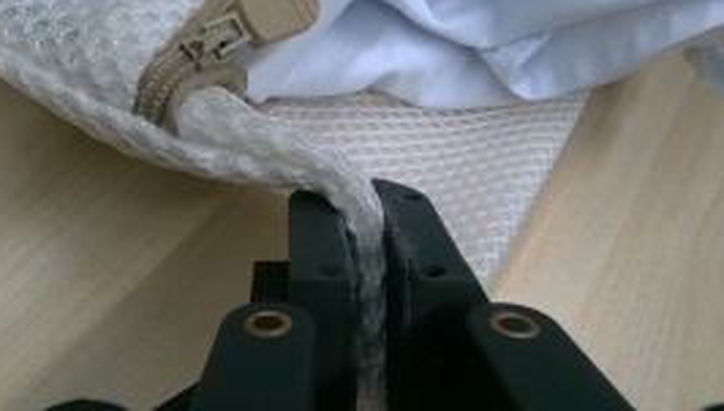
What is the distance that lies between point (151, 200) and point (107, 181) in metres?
0.011

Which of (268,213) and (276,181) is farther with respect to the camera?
(268,213)

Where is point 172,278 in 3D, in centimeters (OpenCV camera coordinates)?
(-4.1, 1.6, 12.3)

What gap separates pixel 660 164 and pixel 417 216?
128mm

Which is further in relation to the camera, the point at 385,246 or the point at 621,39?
the point at 621,39

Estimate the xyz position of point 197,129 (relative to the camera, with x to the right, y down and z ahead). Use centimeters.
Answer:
(-2.6, -1.2, 8.9)

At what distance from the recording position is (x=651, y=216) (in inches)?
7.02

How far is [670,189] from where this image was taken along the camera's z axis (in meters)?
0.186

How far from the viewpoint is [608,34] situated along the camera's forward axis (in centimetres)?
14.3

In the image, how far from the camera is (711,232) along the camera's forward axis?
18.3 cm

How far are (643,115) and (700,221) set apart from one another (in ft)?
0.122

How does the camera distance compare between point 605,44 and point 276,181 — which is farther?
point 605,44

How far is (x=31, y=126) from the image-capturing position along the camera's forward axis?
126mm

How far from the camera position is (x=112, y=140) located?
0.091m

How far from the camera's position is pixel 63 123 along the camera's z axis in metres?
0.129

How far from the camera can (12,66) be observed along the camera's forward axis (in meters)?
0.088

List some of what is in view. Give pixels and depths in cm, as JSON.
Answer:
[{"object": "beige zipper", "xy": [251, 23], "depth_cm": 8.9}]

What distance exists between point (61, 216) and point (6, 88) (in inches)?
1.39
